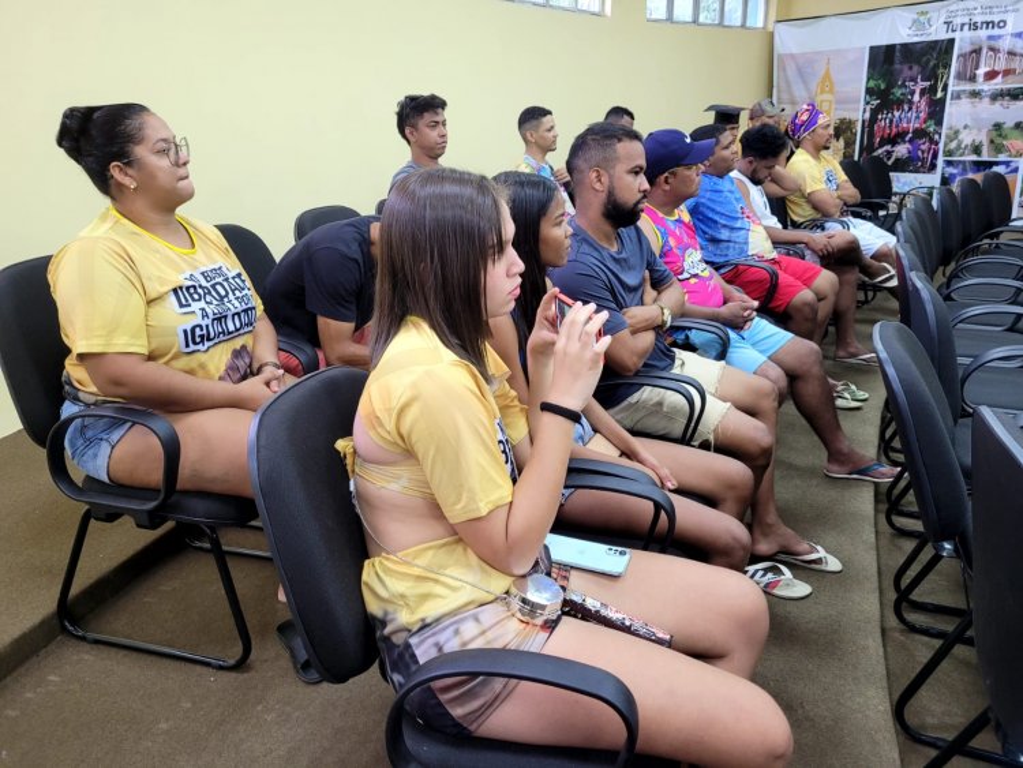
Judging from the image, the black plastic chair @ column 926, row 490 is about 2.5 ft long.
The actual length of the eyeglasses is close to 0.5 ft.
